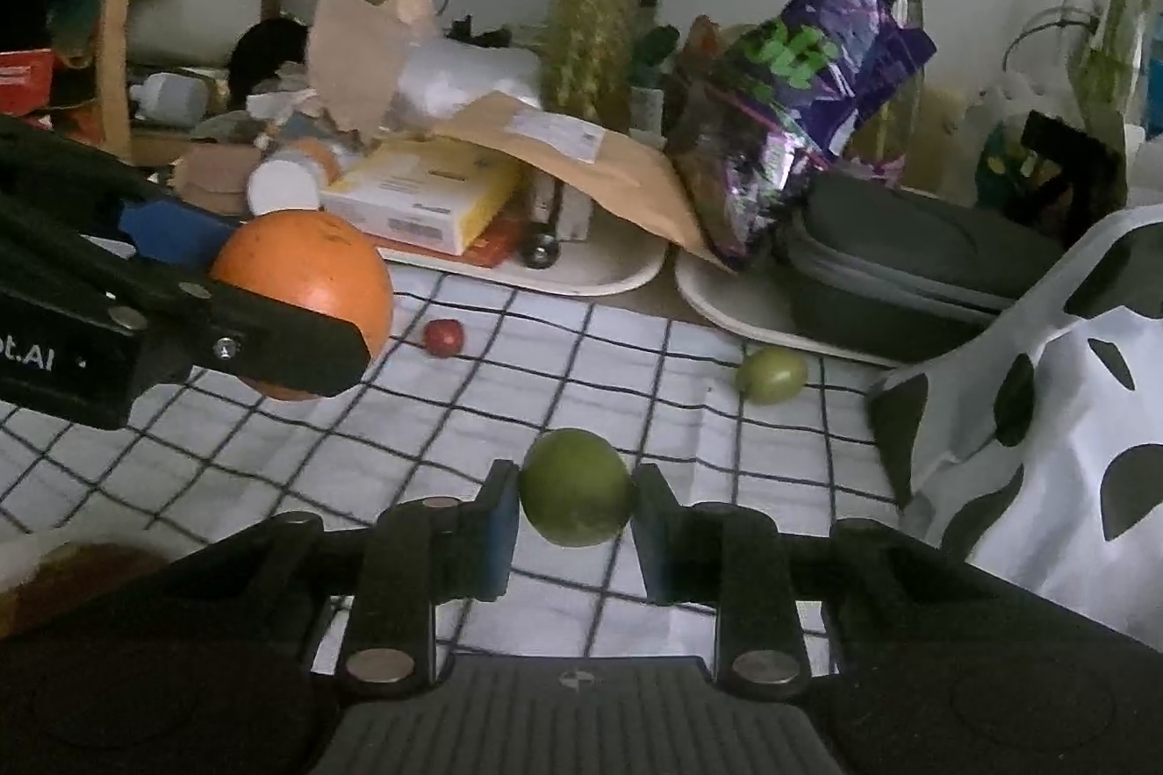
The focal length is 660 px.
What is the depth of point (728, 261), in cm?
39.8
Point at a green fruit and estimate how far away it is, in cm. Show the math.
Pixel: (574, 486)
Edge pixels: (561, 429), (590, 546)
Apparent span = sqrt((590 - 561)^2 + (546 - 429)^2) = 121 px
True span: about 2.6 cm
Depth = focal length * true span / apparent span = 660 * 2.6 / 121 = 14.2 cm
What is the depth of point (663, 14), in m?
0.863
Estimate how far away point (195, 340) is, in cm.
10.5
